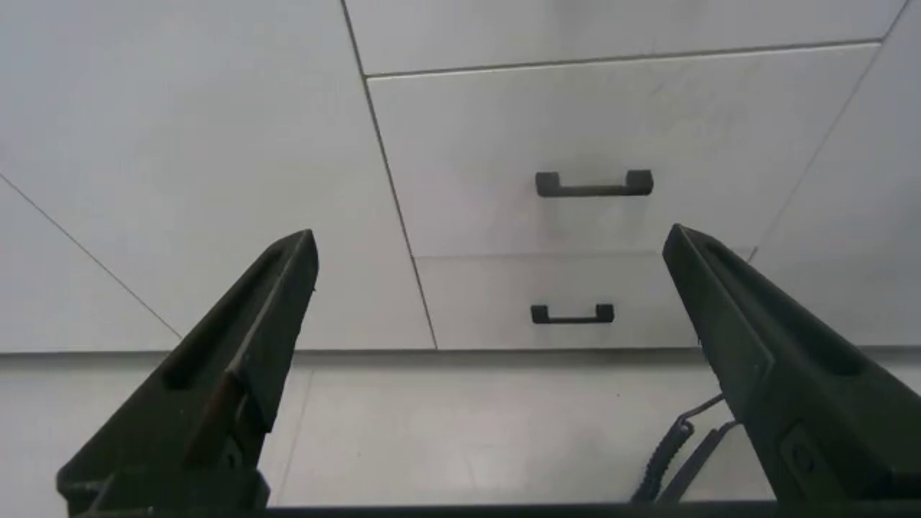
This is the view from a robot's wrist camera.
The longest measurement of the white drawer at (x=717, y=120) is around 39.2 centimetres.
